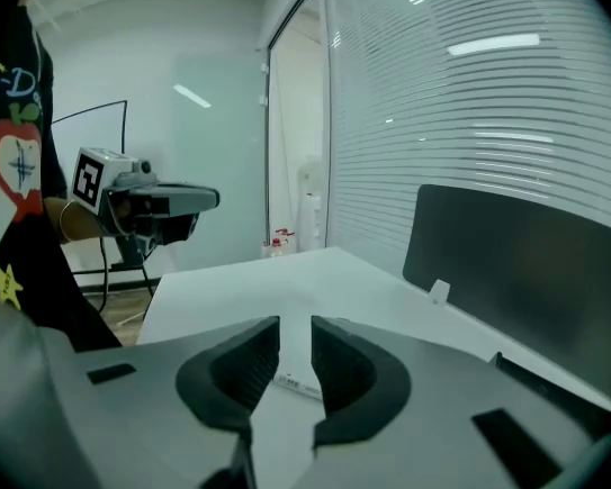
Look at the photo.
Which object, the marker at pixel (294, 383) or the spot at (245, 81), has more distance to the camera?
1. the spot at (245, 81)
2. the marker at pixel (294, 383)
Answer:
1
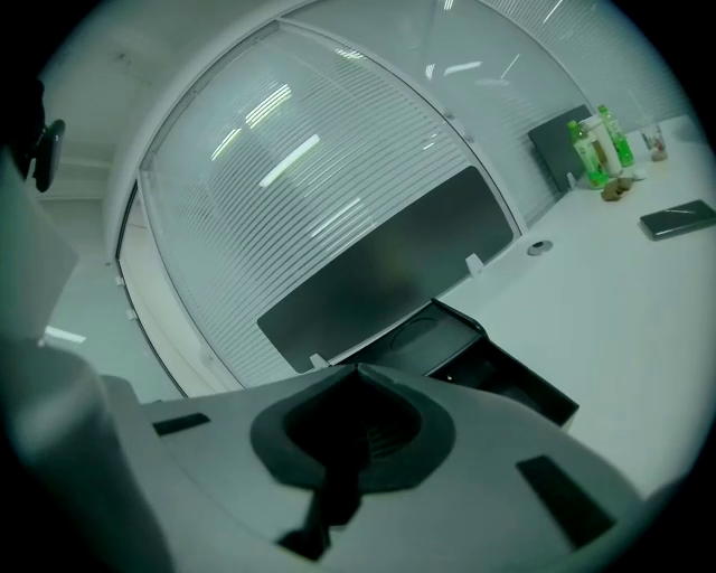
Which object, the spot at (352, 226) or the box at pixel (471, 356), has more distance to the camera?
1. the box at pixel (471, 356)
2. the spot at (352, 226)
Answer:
2
